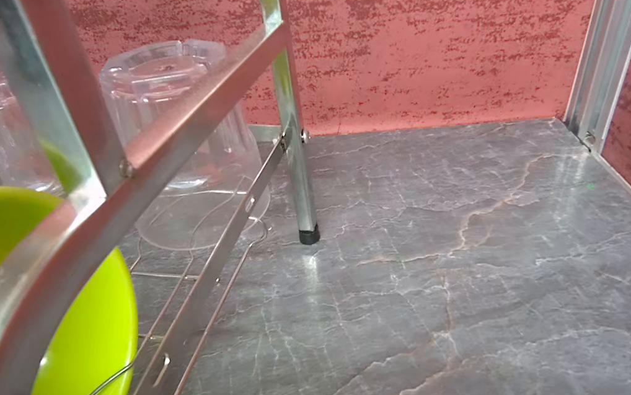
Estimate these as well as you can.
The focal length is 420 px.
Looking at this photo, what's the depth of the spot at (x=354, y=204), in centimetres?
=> 35.5
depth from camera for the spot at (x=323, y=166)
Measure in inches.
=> 16.0
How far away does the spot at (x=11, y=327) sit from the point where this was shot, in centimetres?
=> 8.4
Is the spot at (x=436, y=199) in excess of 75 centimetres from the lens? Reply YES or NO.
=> NO
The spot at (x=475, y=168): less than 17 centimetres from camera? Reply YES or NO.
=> NO
